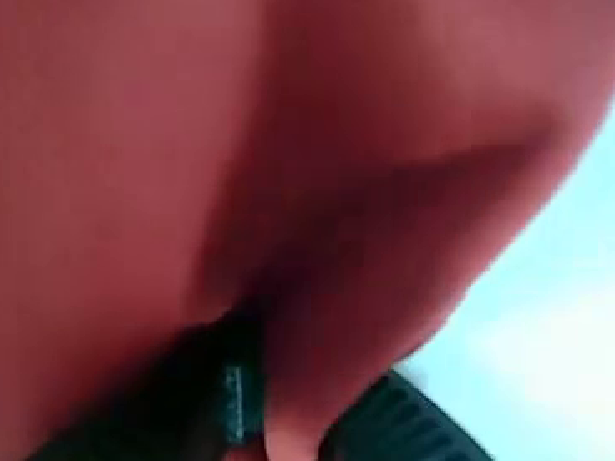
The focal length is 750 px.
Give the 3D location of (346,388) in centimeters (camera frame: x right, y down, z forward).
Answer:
(0.6, 2.3, 11.0)

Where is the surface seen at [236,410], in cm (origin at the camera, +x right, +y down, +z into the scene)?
(-1.1, 2.8, 11.6)

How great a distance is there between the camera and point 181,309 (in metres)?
0.123

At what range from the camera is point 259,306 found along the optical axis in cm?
12.4

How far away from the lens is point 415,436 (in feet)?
0.329

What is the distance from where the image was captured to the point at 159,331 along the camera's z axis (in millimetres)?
124

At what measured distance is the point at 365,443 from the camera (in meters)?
0.099

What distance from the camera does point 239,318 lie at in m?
0.125

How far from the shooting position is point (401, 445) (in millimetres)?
99

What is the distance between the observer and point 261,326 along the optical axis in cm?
12.3

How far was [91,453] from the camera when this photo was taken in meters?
0.096
